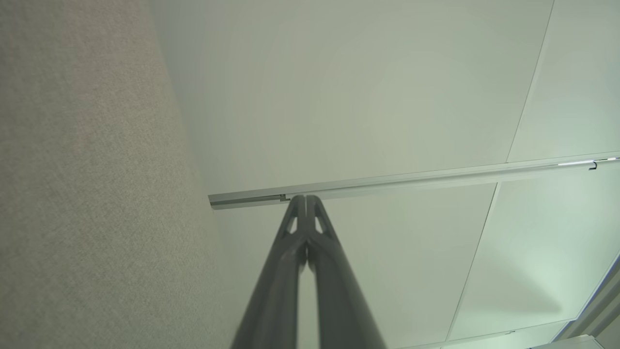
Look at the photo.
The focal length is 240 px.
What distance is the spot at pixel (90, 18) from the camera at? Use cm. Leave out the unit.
18.5

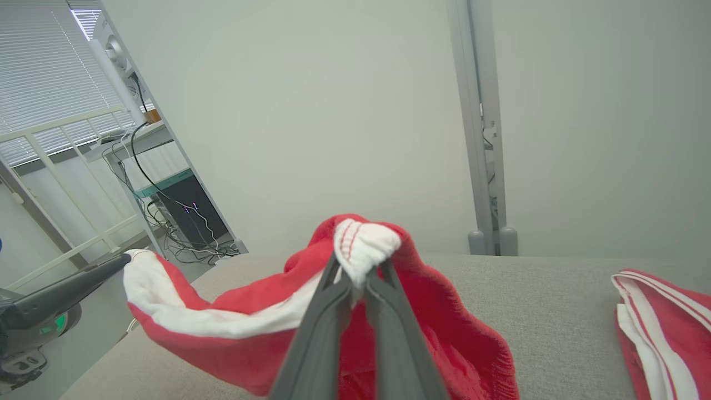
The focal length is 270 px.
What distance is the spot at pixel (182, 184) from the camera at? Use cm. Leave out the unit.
160.3

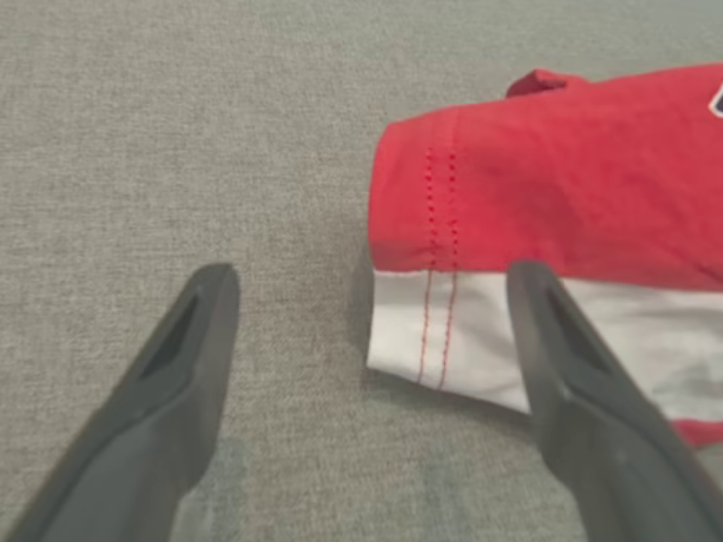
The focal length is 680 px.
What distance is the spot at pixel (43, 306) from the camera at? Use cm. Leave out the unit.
16.2

